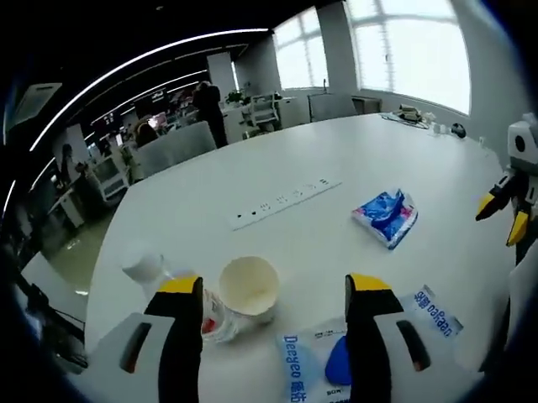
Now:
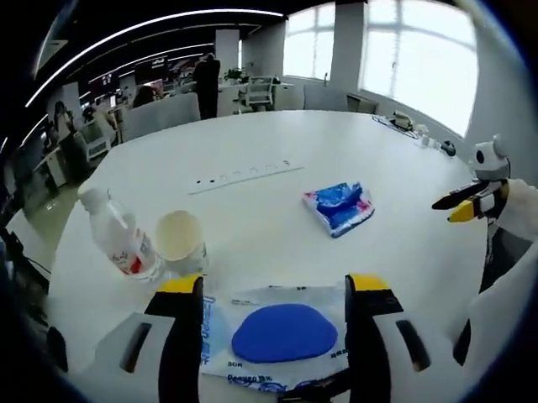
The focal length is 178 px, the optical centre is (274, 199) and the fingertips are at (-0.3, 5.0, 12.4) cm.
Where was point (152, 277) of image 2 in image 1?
[231, 334]
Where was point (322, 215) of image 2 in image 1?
[377, 230]
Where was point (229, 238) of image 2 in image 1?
[292, 271]
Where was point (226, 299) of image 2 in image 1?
[308, 334]
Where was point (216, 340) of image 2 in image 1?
[309, 375]
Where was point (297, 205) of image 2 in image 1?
[347, 223]
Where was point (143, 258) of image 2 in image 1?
[215, 317]
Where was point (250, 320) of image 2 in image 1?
[338, 348]
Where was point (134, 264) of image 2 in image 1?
[206, 326]
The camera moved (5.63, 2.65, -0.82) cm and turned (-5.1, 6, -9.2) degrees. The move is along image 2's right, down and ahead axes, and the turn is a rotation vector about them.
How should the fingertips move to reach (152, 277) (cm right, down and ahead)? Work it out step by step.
Match in image 1: (231, 334)
Lens distortion: too large to triangulate
Depth ≈ 16.7 cm
Right of the camera ≈ -15.1 cm
Down from the camera ≈ 9.7 cm
Offset = (right, down, depth) − fingertips = (-15.1, 9.7, 16.7) − (-0.3, 5.0, 12.4) = (-14.8, 4.7, 4.3) cm
If I closed now, would that point be between the fingertips? no
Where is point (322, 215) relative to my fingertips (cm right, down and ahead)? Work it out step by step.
Match in image 1: (377, 230)
Lens distortion: too large to triangulate
Depth ≈ 29.7 cm
Right of the camera ≈ 8.3 cm
Down from the camera ≈ 2.7 cm
Offset = (right, down, depth) − fingertips = (8.3, 2.7, 29.7) − (-0.3, 5.0, 12.4) = (8.6, -2.3, 17.3) cm
If I closed now, would that point be between the fingertips? no
